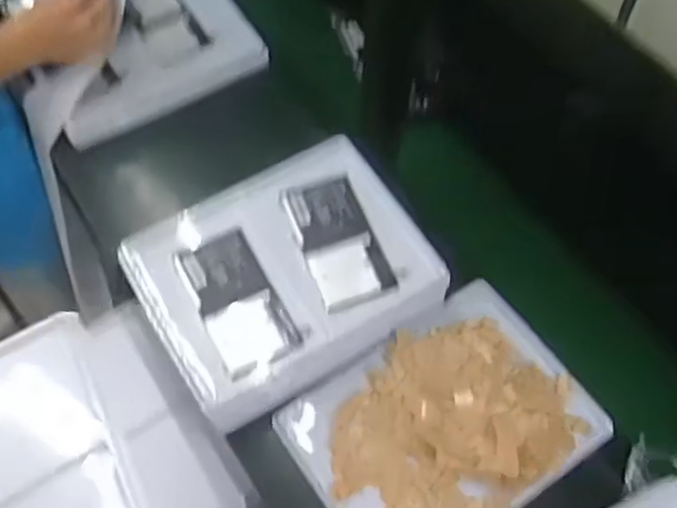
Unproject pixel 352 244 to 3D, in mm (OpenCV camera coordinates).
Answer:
(17, -10, 834)

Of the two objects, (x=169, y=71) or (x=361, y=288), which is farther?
(x=169, y=71)

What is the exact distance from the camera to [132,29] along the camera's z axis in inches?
43.22

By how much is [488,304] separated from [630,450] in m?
0.242

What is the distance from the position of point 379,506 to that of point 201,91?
67.0cm

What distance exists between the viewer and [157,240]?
2.676 feet

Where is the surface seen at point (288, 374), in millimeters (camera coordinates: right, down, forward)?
(-59, 142, 776)

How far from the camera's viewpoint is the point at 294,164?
87.8cm

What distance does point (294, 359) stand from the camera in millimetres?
775

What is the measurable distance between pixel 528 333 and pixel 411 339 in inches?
6.07

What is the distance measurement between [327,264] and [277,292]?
71 millimetres

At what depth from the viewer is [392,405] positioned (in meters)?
0.794

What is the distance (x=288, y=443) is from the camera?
760 mm

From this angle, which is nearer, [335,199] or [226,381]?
[226,381]

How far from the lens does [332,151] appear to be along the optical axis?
2.897 feet

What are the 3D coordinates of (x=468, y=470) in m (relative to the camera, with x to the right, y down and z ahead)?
(0.147, 0.245, 0.741)

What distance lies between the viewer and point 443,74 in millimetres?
1059

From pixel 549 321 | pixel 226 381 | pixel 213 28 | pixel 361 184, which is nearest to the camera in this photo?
pixel 226 381

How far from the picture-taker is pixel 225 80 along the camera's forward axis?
1.061m

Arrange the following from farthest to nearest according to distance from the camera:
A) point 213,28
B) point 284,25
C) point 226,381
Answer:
point 284,25, point 213,28, point 226,381

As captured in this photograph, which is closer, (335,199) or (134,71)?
(335,199)

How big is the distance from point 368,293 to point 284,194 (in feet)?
0.582

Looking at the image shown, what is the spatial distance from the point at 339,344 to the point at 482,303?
0.674 ft
